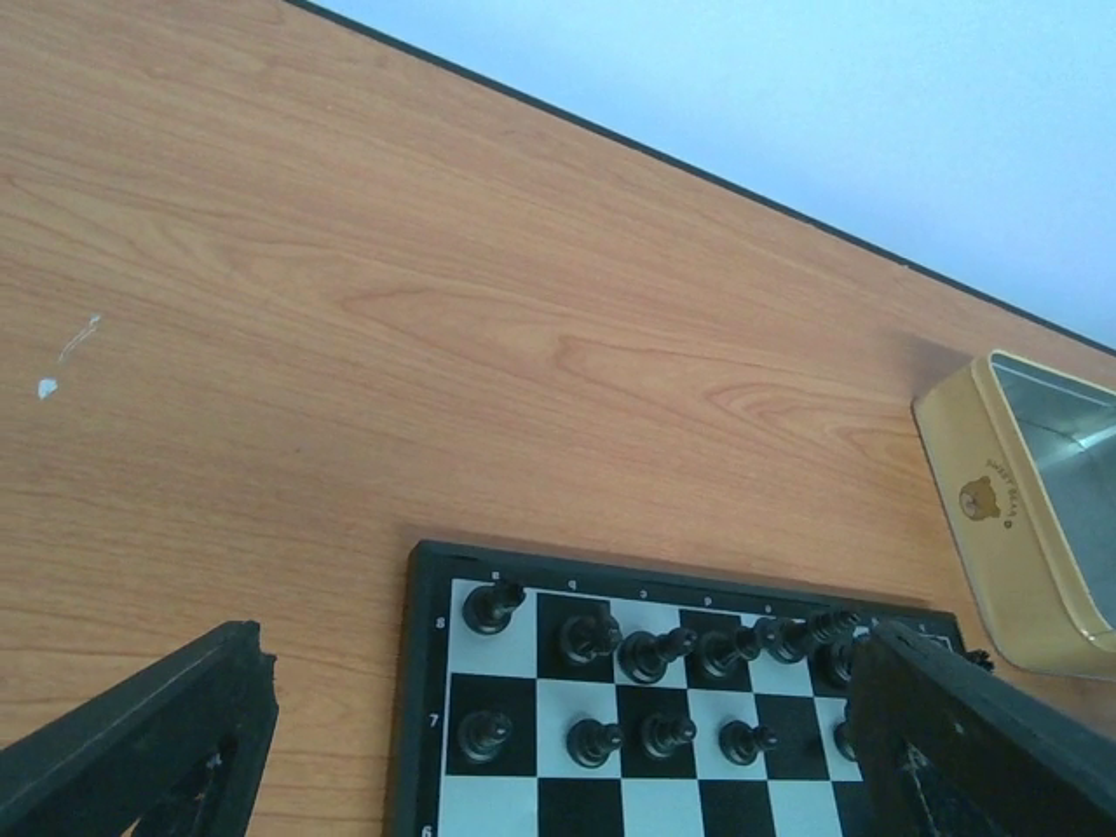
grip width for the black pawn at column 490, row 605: 1.6 cm
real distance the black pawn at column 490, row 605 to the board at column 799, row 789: 14.3 cm
